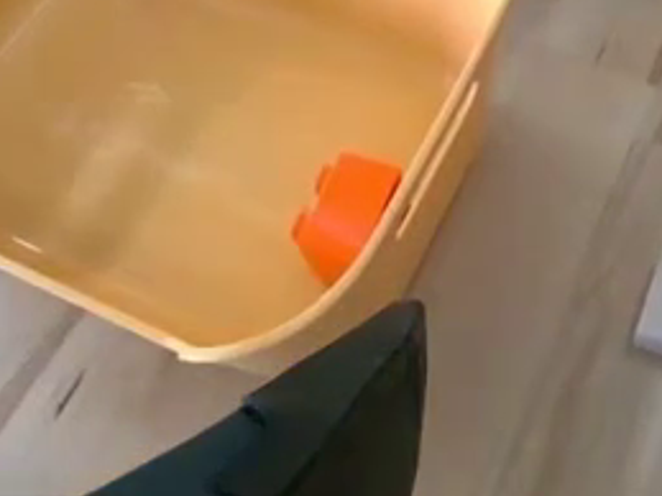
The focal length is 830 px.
dist the point at <292, 492> to the orange plastic bin at <93, 118> - 0.265 m.
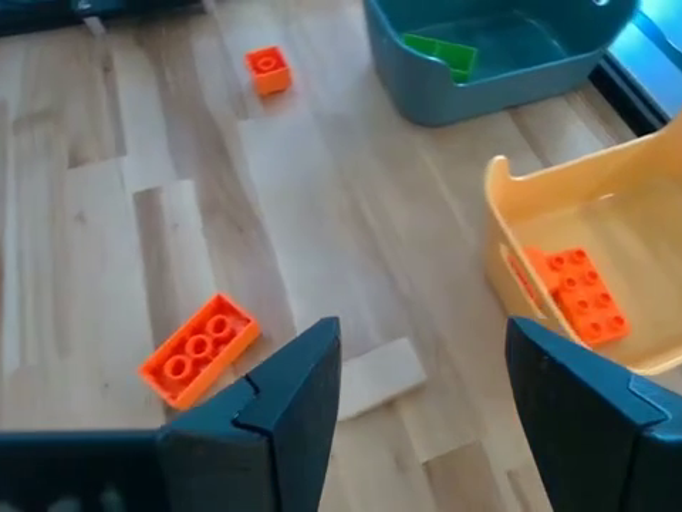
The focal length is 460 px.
dist the long red-orange block at <196, 349> to the tan block at <375, 376> - 0.108 m.
